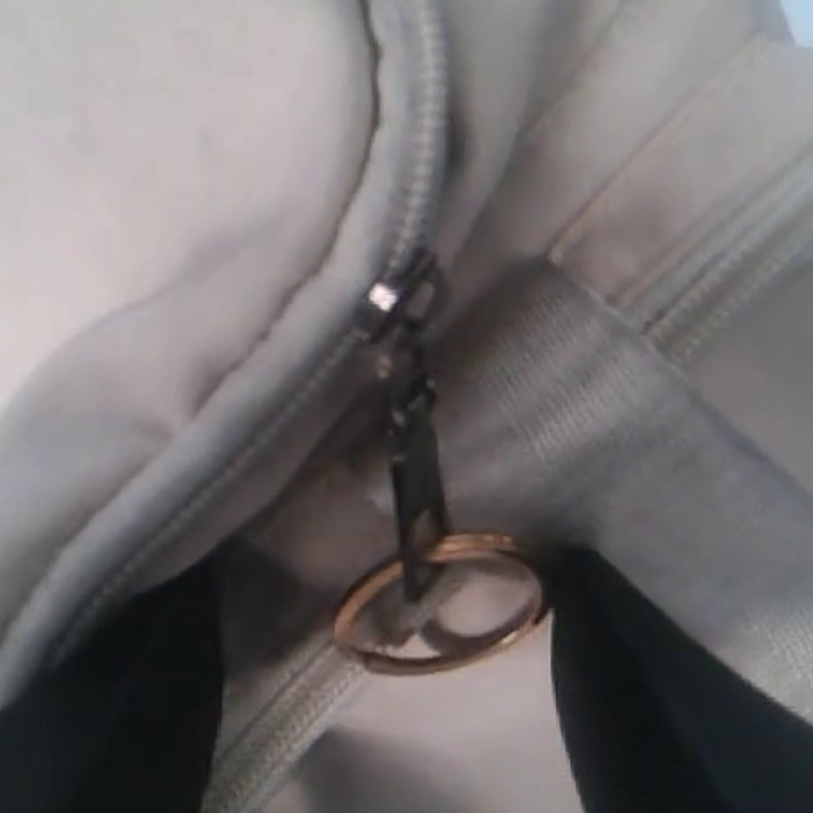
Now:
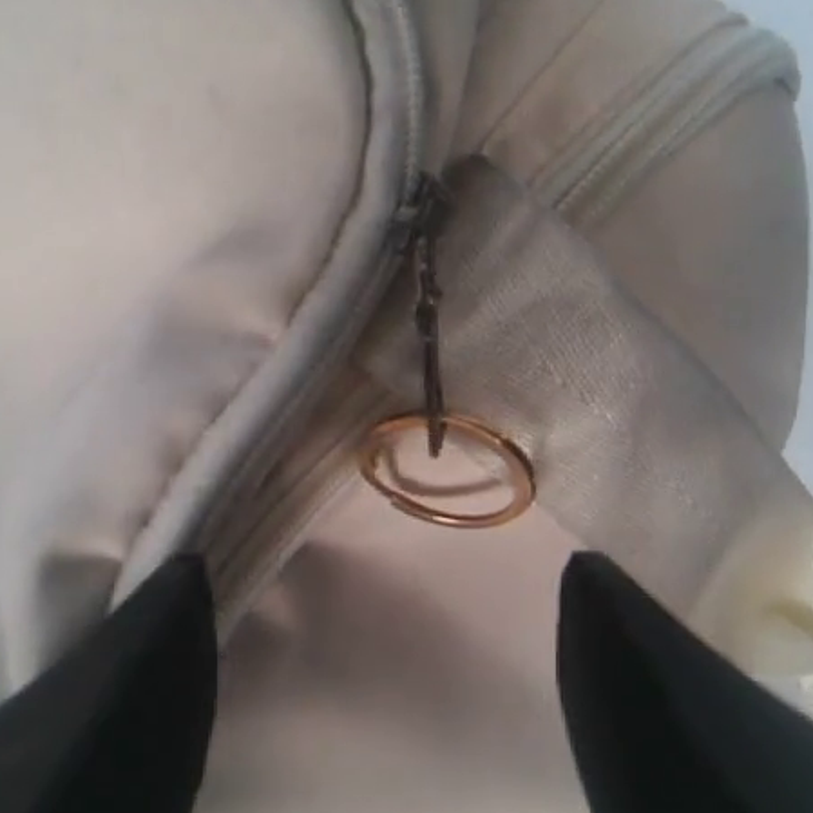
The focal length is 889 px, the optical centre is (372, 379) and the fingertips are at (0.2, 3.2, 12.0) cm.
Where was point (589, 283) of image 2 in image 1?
[688, 430]
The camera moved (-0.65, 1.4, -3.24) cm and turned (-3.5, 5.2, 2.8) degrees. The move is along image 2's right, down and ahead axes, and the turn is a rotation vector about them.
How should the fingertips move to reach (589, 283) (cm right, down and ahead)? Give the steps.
Same point in image 1: (688, 430)
Lens distortion: small
With the camera's turn undone = (688, 430) rotated by (3.5, -5.2, -2.8) degrees = (600, 362)
Shift in y = 362 − 283 = 79 px
Pixels from centre = 362 − 379 = -17 px
Depth = (focal length × move down − pixels from centre × move ahead) ÷ shift = (889 × 1.4 − (-17) × (-3.24)) ÷ 79 = (1244.6 − 55.08) ÷ 79 = 1189.52 ÷ 79 = 15.1 cm
Right of the camera = (x − centre x) × depth ÷ focal length = (589 − 372) × 15.1 ÷ 889 = 3.7 cm
Down from the camera = (y − centre y) × depth ÷ focal length = (283 − 379) × 15.1 ÷ 889 = -1.6 cm
From the fingertips = (right, down, depth) − fingertips = (3.7, -1.6, 15.1) − (0.2, 3.2, 12.0) = (3.5, -4.8, 3.1) cm
If I closed now, would that point be between the fingertips? no
